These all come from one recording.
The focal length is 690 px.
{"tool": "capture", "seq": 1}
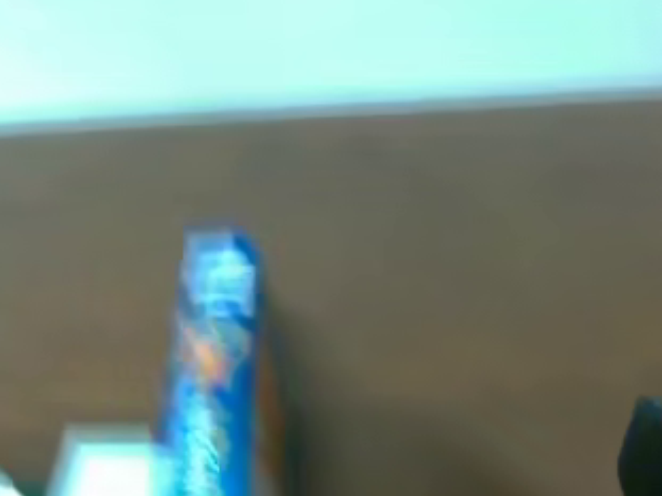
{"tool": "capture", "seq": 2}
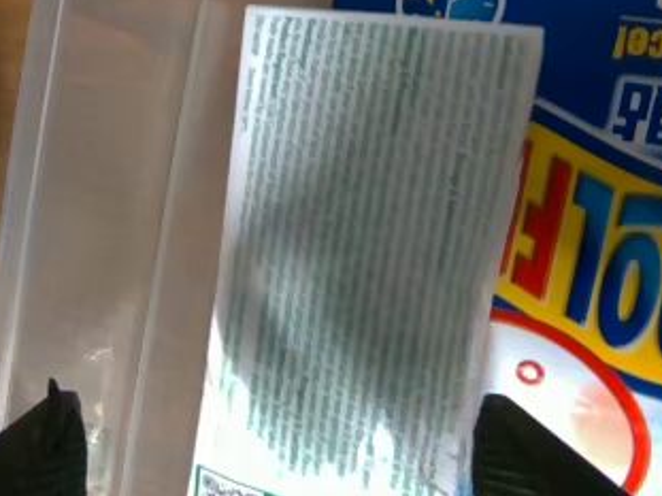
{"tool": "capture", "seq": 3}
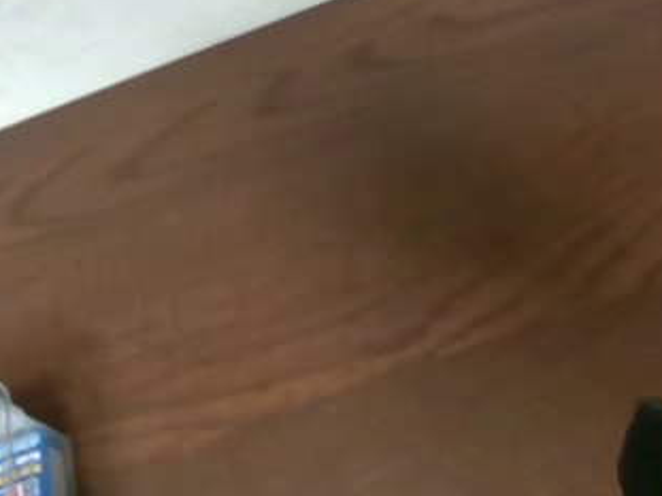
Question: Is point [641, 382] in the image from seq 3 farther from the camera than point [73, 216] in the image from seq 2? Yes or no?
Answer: yes

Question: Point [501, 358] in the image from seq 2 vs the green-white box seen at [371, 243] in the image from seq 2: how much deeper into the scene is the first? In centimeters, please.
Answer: 2.6 centimetres

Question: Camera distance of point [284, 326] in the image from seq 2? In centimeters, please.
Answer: 11.6 centimetres

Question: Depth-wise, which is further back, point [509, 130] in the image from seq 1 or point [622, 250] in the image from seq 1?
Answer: point [509, 130] in the image from seq 1

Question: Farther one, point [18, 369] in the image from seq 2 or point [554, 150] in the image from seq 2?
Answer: point [18, 369] in the image from seq 2

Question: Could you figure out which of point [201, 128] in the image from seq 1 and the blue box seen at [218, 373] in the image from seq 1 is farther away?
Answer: point [201, 128] in the image from seq 1

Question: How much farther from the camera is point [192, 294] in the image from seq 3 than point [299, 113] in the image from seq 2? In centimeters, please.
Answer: 41.1 centimetres

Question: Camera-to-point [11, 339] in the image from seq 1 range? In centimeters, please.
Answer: 38.5 centimetres

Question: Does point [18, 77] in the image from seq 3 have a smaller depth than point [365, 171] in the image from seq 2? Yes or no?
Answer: no

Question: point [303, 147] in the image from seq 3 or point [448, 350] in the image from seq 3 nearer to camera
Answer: point [448, 350] in the image from seq 3

